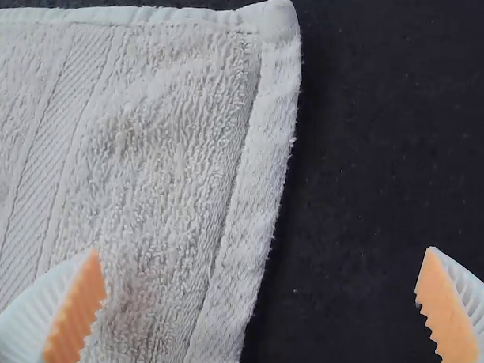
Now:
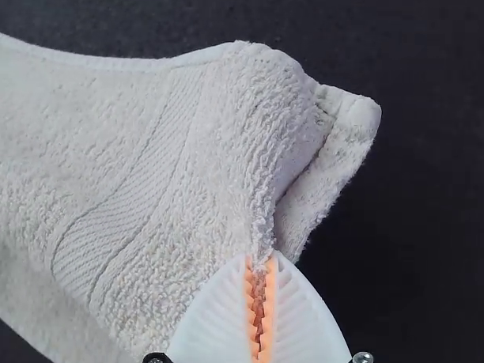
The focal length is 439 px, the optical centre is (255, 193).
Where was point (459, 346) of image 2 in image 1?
out of view
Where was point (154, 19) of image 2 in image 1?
out of view
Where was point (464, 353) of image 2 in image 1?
out of view
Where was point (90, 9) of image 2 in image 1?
out of view
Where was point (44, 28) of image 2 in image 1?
out of view
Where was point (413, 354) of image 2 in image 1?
out of view
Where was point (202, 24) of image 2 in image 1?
out of view
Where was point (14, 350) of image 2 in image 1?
out of view
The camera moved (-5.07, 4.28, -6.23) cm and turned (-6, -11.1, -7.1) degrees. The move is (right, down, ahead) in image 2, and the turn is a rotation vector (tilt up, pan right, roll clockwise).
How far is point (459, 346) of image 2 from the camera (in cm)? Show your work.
Same point in image 1: out of view, so can't triangulate
Estimated depth ≈ 16.3 cm
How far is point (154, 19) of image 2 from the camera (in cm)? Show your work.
Same point in image 1: out of view, so can't triangulate
Estimated depth ≈ 23.1 cm
